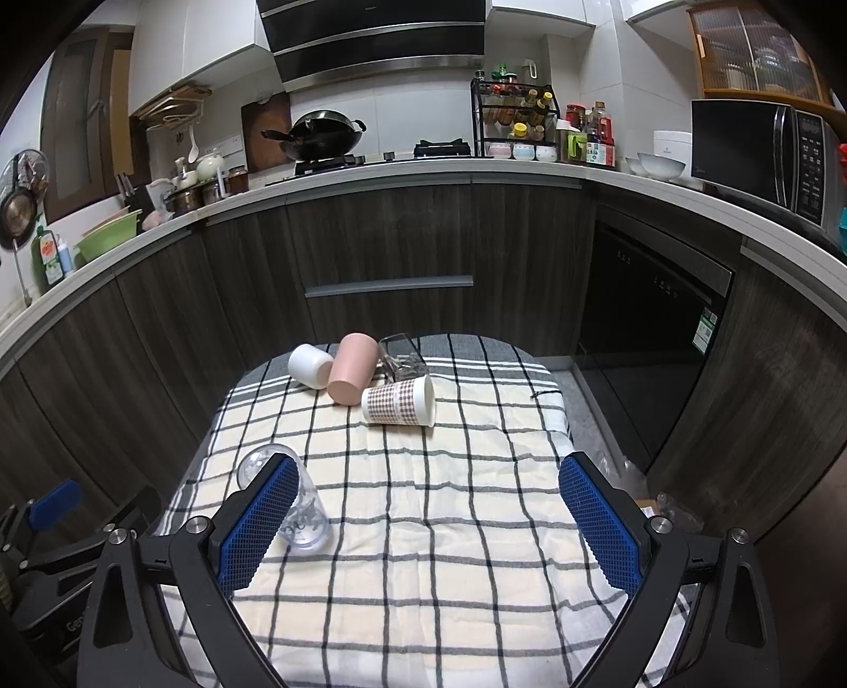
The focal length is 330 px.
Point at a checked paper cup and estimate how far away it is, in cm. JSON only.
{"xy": [407, 402], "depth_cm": 42.5}
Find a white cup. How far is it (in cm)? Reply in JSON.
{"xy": [310, 366], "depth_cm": 51.1}
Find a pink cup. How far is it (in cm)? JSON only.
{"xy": [357, 356], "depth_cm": 50.8}
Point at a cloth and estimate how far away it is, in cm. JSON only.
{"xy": [454, 569], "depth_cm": 28.7}
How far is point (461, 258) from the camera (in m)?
1.01
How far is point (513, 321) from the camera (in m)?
1.14
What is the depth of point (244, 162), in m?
1.22
